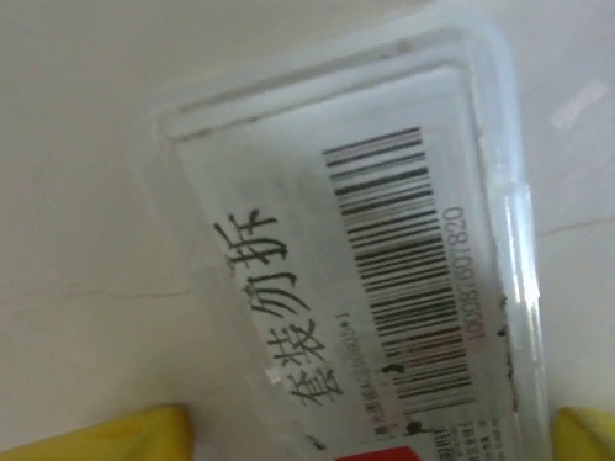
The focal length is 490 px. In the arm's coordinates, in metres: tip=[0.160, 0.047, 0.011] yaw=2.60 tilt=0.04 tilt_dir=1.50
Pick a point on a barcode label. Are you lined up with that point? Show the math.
Barcode label: at (380, 321)
Spot straight below the gripper: (371, 433)
Gap right in the picture: about 0.001 m
Gap up in the picture: about 0.029 m
Picture right, in the arm's axes = (cos(yaw), sin(yaw)) = (cos(2.60), sin(2.60)) = (-0.857, 0.516)
Picture up, in the arm's axes = (-sin(yaw), cos(yaw)) = (-0.516, -0.857)
Move = gap right * picture right + gap up * picture up = 0.001 * (-0.857, 0.516) + 0.029 * (-0.516, -0.857) = (-0.016, -0.024) m
Target = tip + move = (0.160, 0.047) + (-0.016, -0.024) = (0.144, 0.023) m
Distance to move = sqrt((-0.016)^2 + (-0.024)^2) = 0.029 m
Lined up (within 0.02 m)? 0.029 >= 0.02, so no
